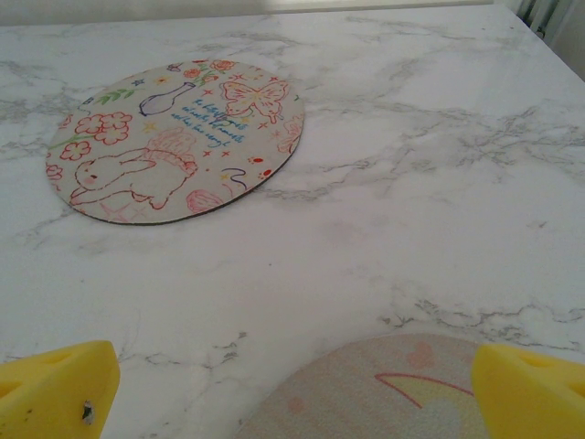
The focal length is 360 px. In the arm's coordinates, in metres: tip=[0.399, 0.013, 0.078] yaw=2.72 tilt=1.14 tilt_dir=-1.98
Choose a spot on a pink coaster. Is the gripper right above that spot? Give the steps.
Pink coaster: pixel (402, 394)
Going straight down, the gripper lands at: (298, 419)
Error right in the picture ≈ 0.042 m
Error up in the picture ≈ 0.008 m
Picture right, in the arm's axes = (cos(yaw), sin(yaw)) = (cos(2.72), sin(2.72)) = (-0.912, 0.409)
Picture up, in the arm's axes = (-sin(yaw), cos(yaw)) = (-0.409, -0.912)
Move = error right × picture right + error up × picture up = 0.042 × (-0.912, 0.409) + 0.008 × (-0.409, -0.912) = (-0.042, 0.010) m
New position = tip + move = (0.399, 0.013) + (-0.042, 0.010) = (0.357, 0.023) m
Distance to move = √((-0.042)² + 0.010²) = 0.043 m
Lined up (within 0.02 m)? 0.043 ≥ 0.02, so no
